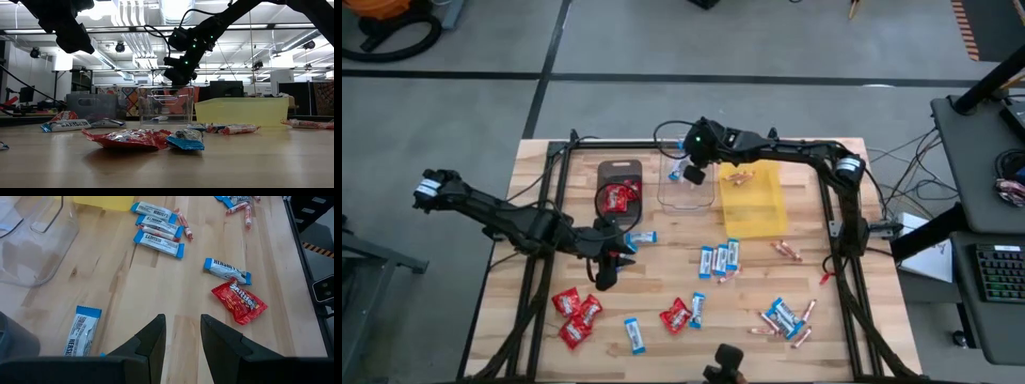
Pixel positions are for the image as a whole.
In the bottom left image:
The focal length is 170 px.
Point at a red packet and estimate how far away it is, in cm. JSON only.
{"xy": [239, 302], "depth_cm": 28.4}
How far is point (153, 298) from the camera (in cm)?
27.6
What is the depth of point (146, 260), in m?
0.306
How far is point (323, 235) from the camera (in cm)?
191.0
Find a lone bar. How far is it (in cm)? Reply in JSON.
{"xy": [81, 331], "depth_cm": 21.8}
